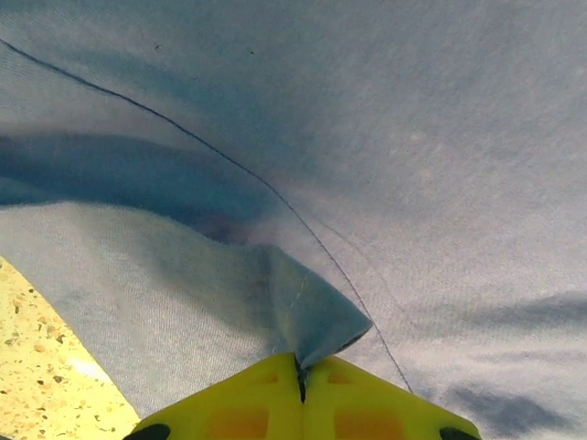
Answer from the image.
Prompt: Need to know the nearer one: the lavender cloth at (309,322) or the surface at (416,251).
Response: The lavender cloth at (309,322).

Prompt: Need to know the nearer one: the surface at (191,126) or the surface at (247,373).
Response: The surface at (247,373).

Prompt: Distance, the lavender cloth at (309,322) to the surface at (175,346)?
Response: 6.2 cm.

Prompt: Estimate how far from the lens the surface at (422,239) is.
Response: 13.4 cm.

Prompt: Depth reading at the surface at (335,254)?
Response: 13.5 cm.

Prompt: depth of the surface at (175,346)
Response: 14.1 cm.

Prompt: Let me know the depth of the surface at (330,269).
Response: 13.7 cm.

